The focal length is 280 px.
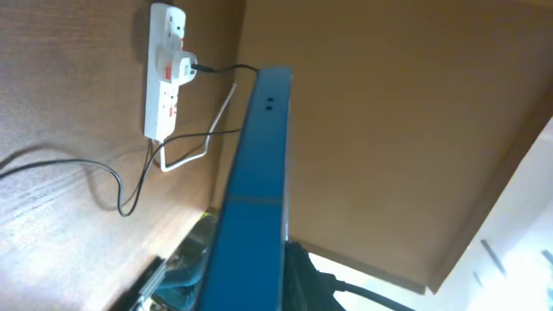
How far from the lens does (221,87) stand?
2.445 ft

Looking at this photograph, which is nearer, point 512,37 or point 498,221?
point 512,37

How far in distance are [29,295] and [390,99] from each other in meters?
0.778

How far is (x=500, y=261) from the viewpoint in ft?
8.228

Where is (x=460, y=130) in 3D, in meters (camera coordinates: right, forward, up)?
(0.472, 0.715, 0.067)

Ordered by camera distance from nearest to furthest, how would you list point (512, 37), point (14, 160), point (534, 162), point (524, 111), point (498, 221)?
point (14, 160), point (512, 37), point (524, 111), point (534, 162), point (498, 221)

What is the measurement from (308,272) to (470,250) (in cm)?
319.5

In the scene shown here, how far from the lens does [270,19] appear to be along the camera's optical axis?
743mm

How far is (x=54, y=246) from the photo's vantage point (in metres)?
0.344

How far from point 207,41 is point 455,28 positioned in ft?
1.861

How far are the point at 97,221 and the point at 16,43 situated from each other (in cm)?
25.9

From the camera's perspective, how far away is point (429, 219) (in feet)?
2.691

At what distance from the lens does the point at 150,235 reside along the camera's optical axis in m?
0.594

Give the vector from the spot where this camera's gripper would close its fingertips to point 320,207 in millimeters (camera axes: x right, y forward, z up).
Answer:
(141, 799, -131)

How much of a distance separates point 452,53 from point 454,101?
0.383 ft

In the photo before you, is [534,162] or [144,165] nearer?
[144,165]

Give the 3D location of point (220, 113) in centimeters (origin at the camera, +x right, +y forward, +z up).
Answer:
(-15.8, 79.1, 12.0)

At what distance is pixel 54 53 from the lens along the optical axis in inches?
10.81

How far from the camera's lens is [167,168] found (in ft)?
1.875

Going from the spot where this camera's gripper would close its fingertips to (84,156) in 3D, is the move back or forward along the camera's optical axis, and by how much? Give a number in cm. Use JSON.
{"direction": "forward", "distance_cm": 25.5}

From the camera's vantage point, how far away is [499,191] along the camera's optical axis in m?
0.727

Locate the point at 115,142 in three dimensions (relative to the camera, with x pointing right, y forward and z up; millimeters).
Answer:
(-232, 400, 19)

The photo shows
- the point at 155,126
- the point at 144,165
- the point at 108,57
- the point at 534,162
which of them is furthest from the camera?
the point at 534,162

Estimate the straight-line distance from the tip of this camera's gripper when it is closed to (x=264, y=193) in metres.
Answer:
0.030

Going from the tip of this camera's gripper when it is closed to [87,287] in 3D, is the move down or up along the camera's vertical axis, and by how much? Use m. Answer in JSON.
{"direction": "down", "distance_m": 0.171}

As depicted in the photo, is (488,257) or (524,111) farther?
(488,257)

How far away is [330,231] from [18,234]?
78.4 centimetres
